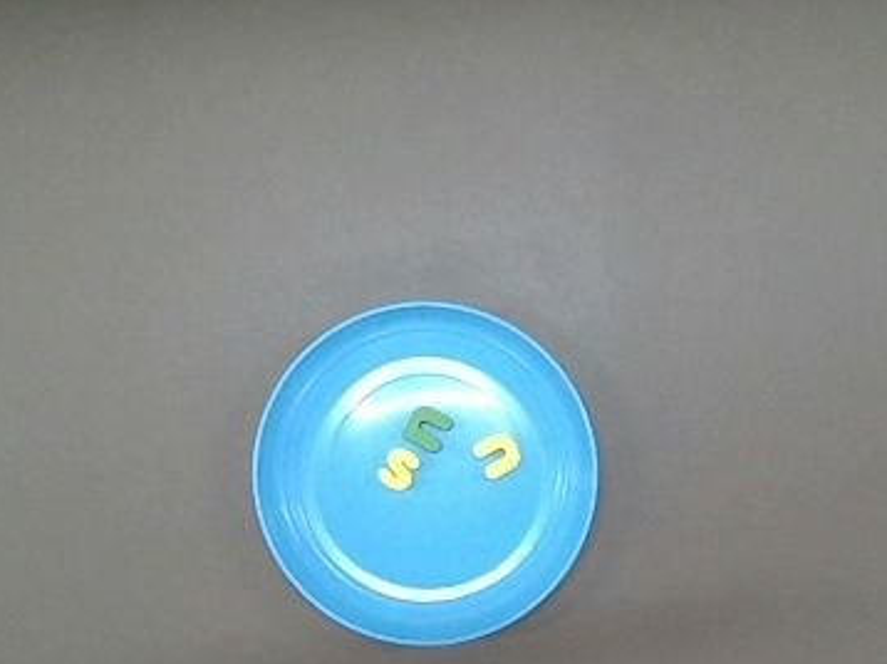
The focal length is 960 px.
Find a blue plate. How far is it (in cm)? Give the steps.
Position in the image: (424, 464)
Edges: (253, 474), (595, 474)
Size in the image = 595 - 253 = 342 px
Real size ~ 19.6 cm
Depth = focal length * real size / size in the image = 960 * 19.6 / 342 = 55.0 cm
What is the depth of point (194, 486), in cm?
57.4
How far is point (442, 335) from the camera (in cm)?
56.1
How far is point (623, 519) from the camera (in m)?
0.573
